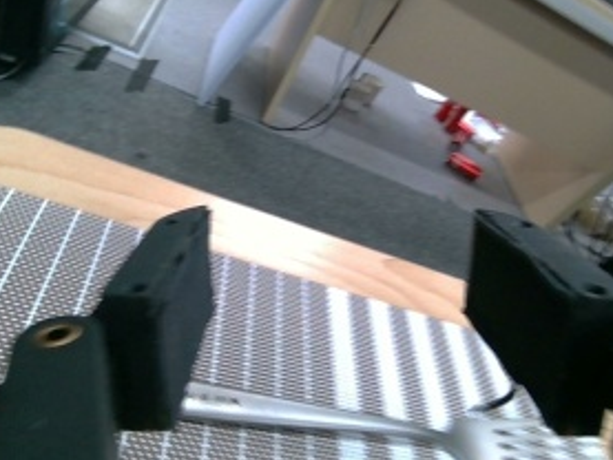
Need depth of the steel fork near [361, 425] from the camera.
a: 0.19 meters
b: 0.10 meters
a

Need depth of the point at [122, 49] from the camera.
a: 0.80 meters
b: 1.44 meters
b

Need depth of the point at [419, 239] from the camera.
a: 1.50 meters
b: 2.91 meters
a

Need depth of the point at [328, 65] from the camera.
a: 10.41 meters
b: 2.04 meters
c: 3.51 meters
d: 6.05 meters
b

Need depth of the point at [574, 173] from the camera.
a: 2.57 meters
b: 1.82 meters
b

Need depth of the point at [399, 124] from the camera.
a: 2.00 meters
b: 3.25 meters
c: 5.28 meters
a

